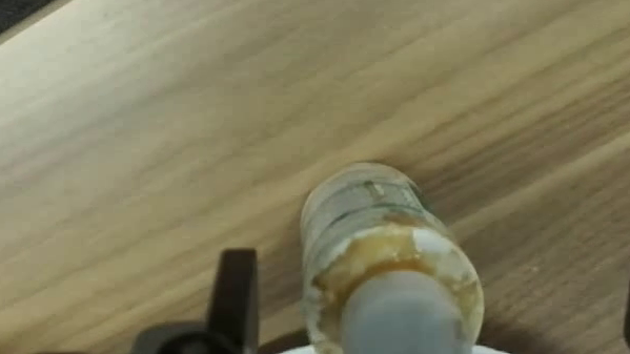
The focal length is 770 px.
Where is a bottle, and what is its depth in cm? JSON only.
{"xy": [390, 306], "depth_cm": 15.6}
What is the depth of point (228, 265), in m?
0.15
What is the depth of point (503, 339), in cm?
26.2
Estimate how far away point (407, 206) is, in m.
0.19
